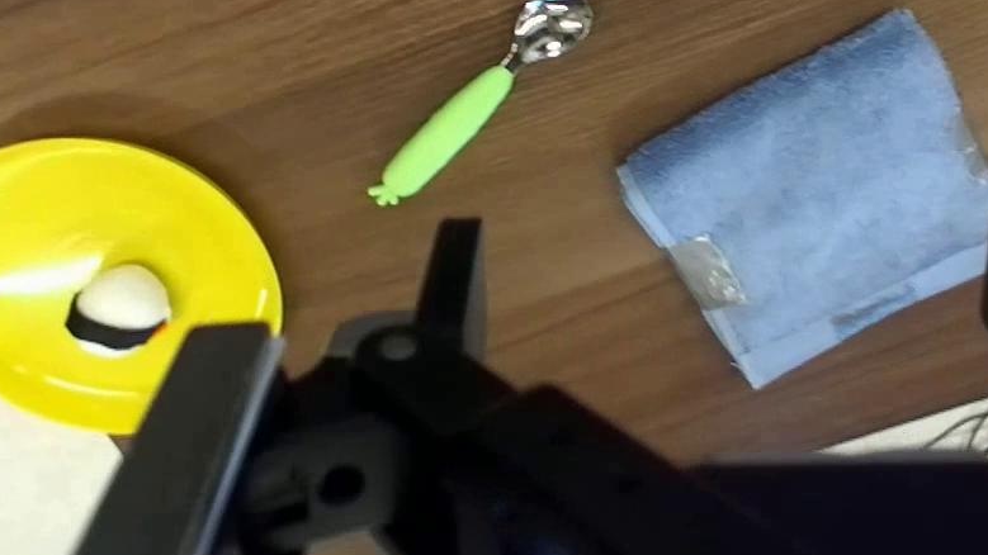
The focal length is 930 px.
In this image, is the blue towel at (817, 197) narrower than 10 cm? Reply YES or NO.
NO
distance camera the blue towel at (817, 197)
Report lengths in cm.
The depth is 48.6 cm.
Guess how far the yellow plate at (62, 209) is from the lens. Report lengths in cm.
Its depth is about 48.1 cm.
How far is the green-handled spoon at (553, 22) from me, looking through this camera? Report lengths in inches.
About 17.7 in from the camera.
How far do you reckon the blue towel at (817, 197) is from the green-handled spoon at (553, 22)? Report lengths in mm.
Around 166 mm, point to point.
